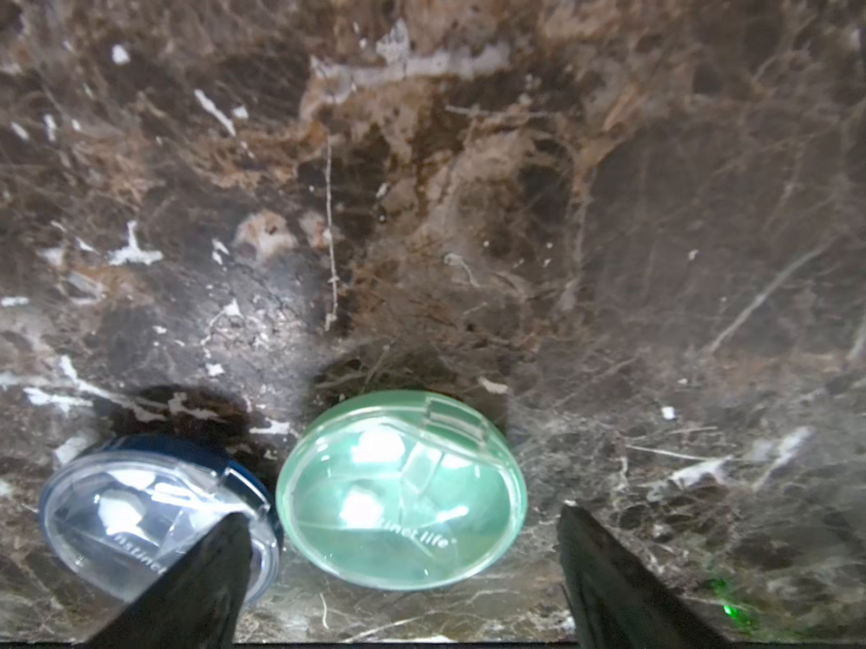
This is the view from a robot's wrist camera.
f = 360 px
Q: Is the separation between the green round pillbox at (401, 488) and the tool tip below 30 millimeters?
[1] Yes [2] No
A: 1
